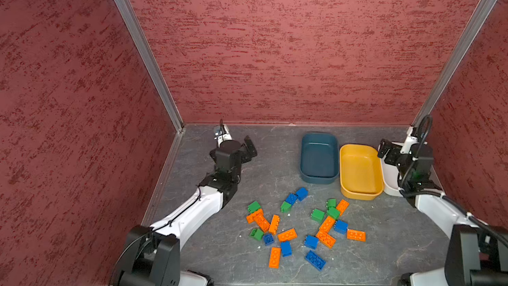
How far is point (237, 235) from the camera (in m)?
0.896
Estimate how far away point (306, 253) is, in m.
0.852
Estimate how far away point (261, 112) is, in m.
1.216
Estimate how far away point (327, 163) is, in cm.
108.3
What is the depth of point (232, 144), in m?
0.676
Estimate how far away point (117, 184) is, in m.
0.836
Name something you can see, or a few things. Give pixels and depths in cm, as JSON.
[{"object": "large blue lego", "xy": [311, 256], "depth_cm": 84.6}, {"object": "orange lego", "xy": [284, 237], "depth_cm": 88.3}, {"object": "green lego", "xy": [257, 232], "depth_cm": 87.0}, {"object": "orange lego", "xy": [274, 255], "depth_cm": 84.3}]
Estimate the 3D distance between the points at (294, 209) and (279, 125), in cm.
48.9
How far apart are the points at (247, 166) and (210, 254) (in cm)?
38.2
